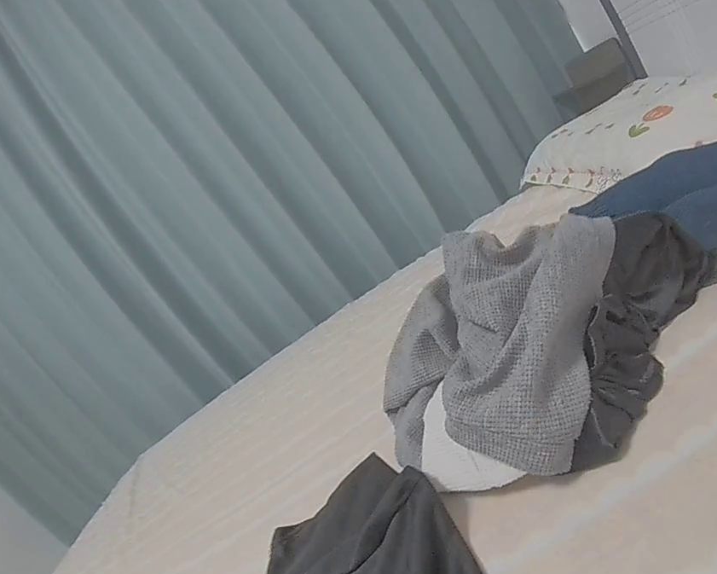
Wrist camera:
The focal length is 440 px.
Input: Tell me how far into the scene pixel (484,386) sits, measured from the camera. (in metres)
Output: 0.256 m
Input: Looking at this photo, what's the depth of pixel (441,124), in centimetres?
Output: 142.4 cm
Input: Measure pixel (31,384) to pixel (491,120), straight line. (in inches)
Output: 84.5 in
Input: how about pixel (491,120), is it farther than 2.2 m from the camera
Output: No
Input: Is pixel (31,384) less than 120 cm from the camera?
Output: No
